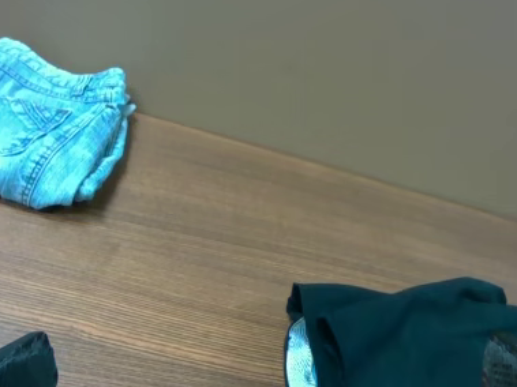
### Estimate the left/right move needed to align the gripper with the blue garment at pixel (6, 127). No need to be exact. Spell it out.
left ten inches

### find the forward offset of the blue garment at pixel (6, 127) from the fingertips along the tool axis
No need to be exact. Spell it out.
thirteen inches

